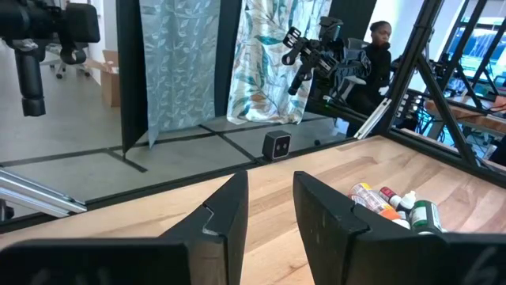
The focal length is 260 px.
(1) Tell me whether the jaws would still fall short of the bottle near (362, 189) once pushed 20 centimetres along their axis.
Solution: Yes
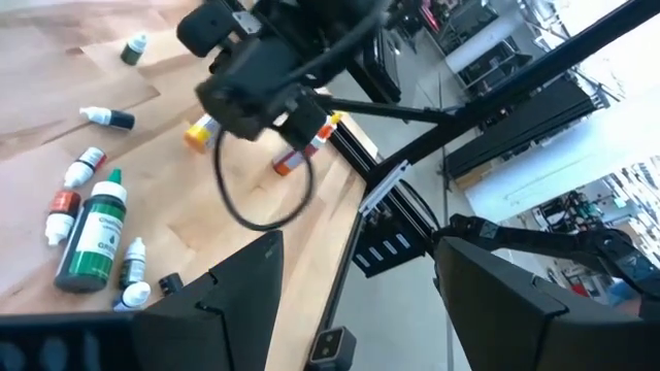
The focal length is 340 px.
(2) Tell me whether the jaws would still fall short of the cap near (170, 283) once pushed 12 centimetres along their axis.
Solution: Yes
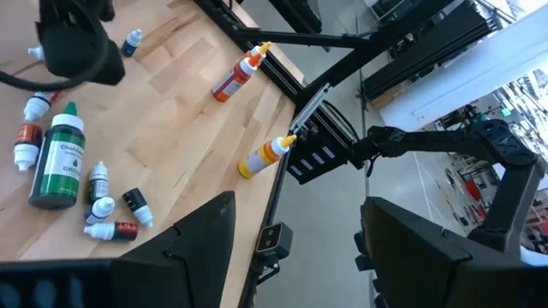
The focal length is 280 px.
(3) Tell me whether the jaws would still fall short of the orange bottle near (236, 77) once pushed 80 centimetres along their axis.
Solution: No
